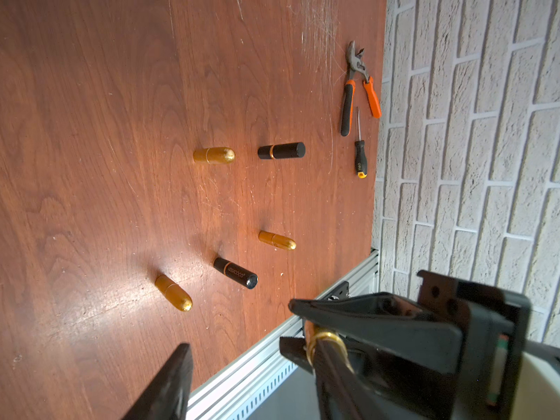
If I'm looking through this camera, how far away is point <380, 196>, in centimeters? 79.1 centimeters
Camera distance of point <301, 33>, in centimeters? 42.0 centimeters
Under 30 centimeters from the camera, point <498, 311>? Yep
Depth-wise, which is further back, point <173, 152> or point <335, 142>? Point <335, 142>
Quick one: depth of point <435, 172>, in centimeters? 68.4 centimeters
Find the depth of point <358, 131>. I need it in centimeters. 61.5 centimeters
